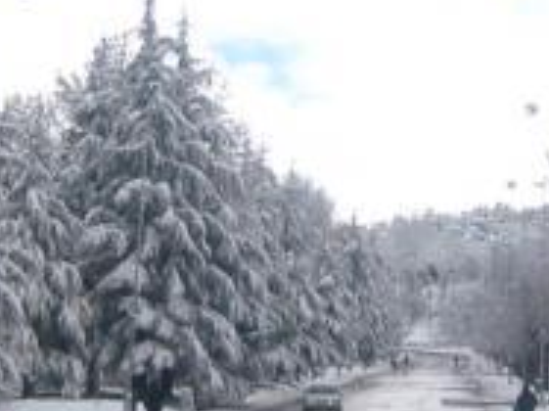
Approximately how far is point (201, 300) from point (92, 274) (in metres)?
4.05

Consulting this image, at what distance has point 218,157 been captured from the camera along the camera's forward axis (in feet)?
182

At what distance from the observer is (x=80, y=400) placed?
49721 mm

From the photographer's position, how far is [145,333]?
167 feet

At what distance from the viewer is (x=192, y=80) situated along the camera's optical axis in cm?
5578

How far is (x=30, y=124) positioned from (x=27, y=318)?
443 inches

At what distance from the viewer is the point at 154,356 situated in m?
49.2

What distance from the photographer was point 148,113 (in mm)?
52901

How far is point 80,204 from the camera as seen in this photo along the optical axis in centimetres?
5707

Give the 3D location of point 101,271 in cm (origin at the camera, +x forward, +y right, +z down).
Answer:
(5332, -619, 236)

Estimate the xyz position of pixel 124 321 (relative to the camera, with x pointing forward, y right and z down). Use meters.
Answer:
(51.36, -5.16, 4.00)

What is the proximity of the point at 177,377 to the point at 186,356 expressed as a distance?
3.30 feet

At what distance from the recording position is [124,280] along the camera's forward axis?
51034 millimetres

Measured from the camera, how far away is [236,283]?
5711cm

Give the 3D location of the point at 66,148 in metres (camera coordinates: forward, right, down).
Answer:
(60.22, -8.41, -2.31)
